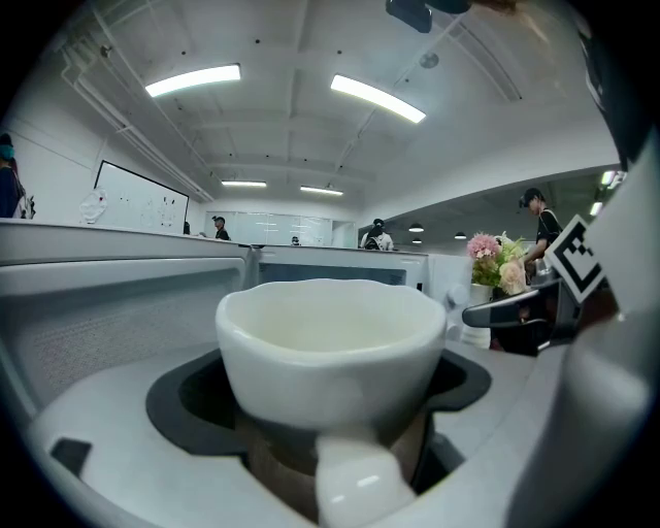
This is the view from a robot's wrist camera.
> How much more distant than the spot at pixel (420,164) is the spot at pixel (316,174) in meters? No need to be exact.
1.5
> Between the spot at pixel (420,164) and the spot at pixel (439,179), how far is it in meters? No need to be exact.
0.7
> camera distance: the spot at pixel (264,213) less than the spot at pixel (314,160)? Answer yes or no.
No.
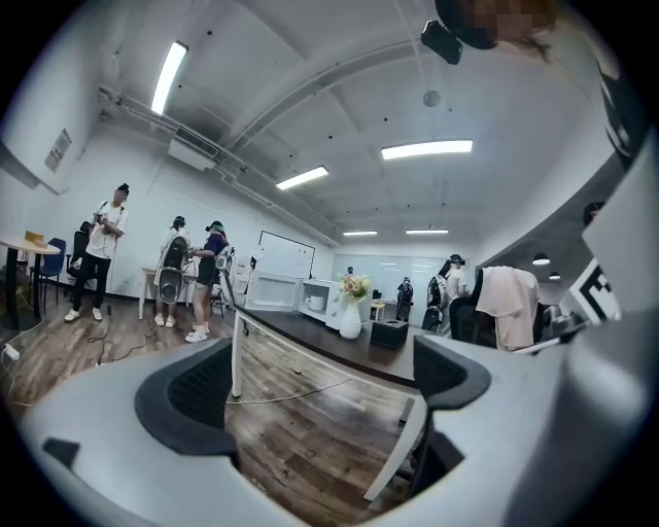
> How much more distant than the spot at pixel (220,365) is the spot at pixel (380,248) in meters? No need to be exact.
5.4
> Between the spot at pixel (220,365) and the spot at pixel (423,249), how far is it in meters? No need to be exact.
5.6
